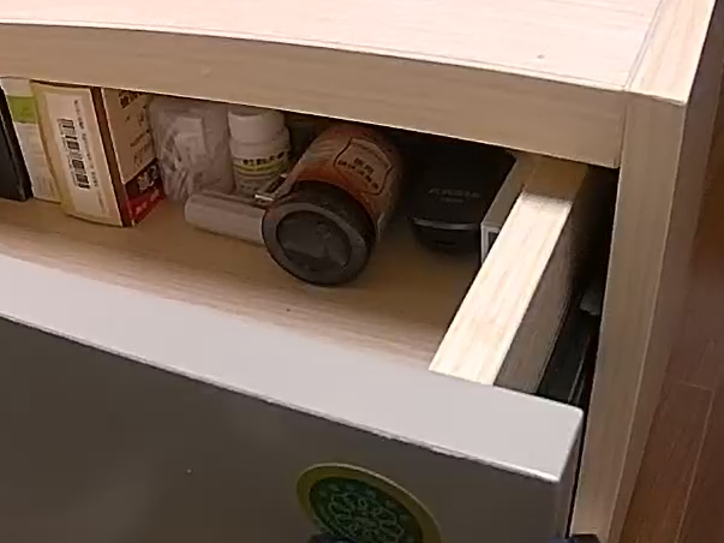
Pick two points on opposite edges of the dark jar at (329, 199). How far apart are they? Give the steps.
Real size ≈ 4.4 cm
Endpoints: (287, 179), (384, 227)
Size in the image = √((384 − 287)² + (227 − 179)²) = 108 px
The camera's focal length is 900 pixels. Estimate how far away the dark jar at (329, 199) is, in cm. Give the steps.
Distance from the camera = focal length × real size / size in the image = 900 × 4.4 / 108 = 36.7 cm
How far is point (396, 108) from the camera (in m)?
0.251
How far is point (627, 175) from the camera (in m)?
0.238
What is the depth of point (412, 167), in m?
0.377
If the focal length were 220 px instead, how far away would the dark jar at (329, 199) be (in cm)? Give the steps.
Distance from the camera = focal length × real size / size in the image = 220 × 4.4 / 108 = 9.0 cm
